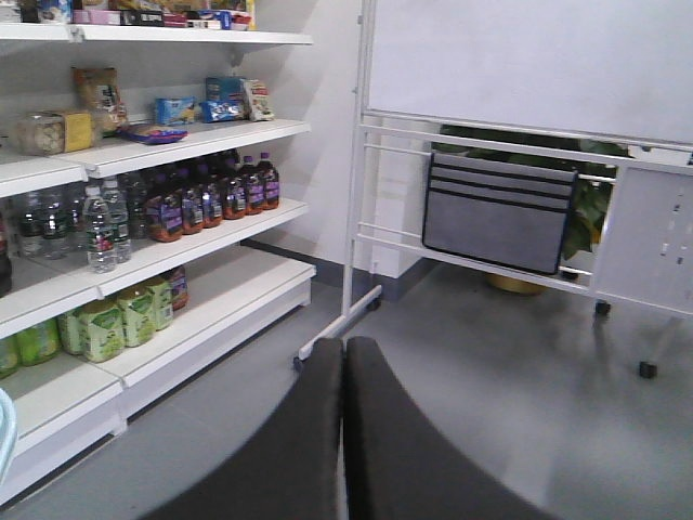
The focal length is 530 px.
<question>how far away is the spot at pixel x=336, y=83 from the spot at pixel x=635, y=212
Options: 0.40 meters | 1.97 meters | 0.68 meters | 1.16 meters</question>
<answer>1.16 meters</answer>
<question>Of the spot at pixel x=151, y=291 and the spot at pixel x=399, y=194, which one is farther from the camera?
Options: the spot at pixel x=151, y=291 | the spot at pixel x=399, y=194</question>
<answer>the spot at pixel x=399, y=194</answer>
<question>Find the real distance, not the image one, between the spot at pixel x=173, y=157 and the spot at pixel x=399, y=194.
Options: 1.68 meters | 0.55 meters | 0.96 meters | 2.95 meters</question>
<answer>0.96 meters</answer>
<question>Checking: how far is the spot at pixel x=336, y=83 from my camera right now?
Options: 2.05 meters | 1.29 meters</question>
<answer>2.05 meters</answer>
